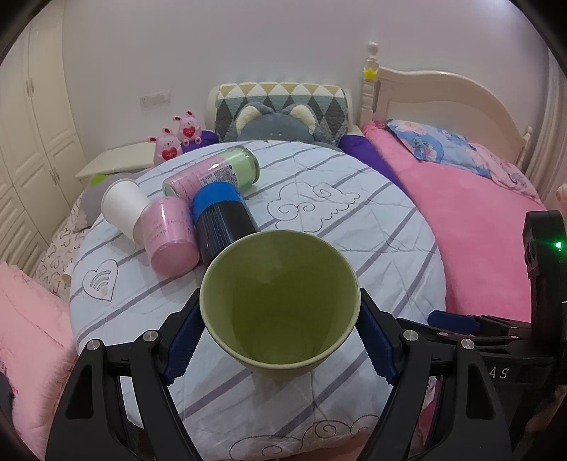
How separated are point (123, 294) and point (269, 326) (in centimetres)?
17.1

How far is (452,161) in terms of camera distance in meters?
0.806

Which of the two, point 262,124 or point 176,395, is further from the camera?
point 262,124

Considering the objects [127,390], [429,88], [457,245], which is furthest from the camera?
[429,88]

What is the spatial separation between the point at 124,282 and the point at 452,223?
30.74 inches

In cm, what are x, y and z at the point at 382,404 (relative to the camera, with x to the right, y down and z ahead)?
(8.8, 14.4, 12.6)

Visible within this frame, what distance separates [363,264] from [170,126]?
146.1 centimetres

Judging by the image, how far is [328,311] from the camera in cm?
12.9

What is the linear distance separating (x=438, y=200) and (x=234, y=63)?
46.63 inches

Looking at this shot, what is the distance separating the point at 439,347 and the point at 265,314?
0.124 m

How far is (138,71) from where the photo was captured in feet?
2.917

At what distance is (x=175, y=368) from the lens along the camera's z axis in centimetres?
6.6

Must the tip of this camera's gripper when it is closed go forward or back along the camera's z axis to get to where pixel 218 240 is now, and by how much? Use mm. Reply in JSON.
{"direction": "forward", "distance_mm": 55}

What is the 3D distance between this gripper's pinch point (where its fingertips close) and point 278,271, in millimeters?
13

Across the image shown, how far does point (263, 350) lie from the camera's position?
0.156m

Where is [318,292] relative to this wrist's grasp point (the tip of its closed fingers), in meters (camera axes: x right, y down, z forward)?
(0.025, 0.003, 0.005)

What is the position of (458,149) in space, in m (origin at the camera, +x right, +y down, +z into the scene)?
(1.003, -0.469, 0.843)

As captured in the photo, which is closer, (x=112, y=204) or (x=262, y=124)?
(x=112, y=204)

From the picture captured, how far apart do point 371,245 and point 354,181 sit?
152 millimetres

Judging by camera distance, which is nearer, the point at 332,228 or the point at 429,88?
the point at 332,228

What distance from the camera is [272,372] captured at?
85mm

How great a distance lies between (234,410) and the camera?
12.7cm

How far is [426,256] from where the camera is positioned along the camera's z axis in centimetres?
23.7

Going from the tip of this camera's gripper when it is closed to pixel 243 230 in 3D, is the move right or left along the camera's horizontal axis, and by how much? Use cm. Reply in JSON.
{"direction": "left", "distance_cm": 3.1}

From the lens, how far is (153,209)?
20.8cm

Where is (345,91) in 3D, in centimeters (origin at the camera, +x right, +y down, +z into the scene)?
(35.1, -74.6, 94.1)

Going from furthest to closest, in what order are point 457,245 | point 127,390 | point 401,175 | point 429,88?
point 429,88
point 401,175
point 457,245
point 127,390
